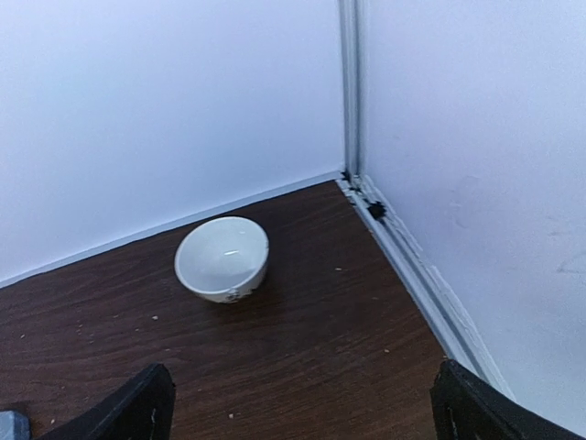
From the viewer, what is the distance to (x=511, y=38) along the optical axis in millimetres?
179

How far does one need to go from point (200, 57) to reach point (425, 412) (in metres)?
0.505

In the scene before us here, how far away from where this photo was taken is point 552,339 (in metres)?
0.214

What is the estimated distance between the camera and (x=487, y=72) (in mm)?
221

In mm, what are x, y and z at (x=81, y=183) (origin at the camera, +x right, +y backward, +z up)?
(-343, -411, 54)

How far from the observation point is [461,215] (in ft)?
1.086

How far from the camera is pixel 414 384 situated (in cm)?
28.9

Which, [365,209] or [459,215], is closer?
[459,215]

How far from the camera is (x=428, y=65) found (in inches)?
11.64

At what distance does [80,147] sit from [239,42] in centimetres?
27.7

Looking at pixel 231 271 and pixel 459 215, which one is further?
pixel 231 271

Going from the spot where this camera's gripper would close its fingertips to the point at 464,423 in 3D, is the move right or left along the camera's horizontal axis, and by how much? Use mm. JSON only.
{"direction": "right", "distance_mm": 49}

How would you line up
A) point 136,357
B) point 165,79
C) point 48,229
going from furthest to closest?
point 48,229, point 165,79, point 136,357

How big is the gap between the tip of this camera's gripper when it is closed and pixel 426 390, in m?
0.269

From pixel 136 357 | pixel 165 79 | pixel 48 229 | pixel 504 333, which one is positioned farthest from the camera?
pixel 48 229

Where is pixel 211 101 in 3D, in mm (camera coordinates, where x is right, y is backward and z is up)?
(-122, -411, 166)

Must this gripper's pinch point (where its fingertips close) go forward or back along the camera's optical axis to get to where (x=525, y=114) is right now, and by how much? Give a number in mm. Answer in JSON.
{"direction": "forward", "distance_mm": 107}

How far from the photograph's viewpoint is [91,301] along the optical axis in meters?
0.399

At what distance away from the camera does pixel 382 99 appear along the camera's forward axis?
41.6cm

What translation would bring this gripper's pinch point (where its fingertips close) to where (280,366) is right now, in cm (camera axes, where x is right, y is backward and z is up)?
(-2.1, -23.1, -11.2)

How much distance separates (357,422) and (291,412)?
0.230ft

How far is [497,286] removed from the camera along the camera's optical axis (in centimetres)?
29.2

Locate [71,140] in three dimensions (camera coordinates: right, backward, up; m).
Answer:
(-0.331, -0.363, 0.113)

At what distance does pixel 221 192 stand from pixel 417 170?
0.318m

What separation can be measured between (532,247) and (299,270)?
285mm

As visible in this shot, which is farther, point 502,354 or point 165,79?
point 165,79

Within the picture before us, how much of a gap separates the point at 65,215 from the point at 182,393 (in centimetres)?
36.1
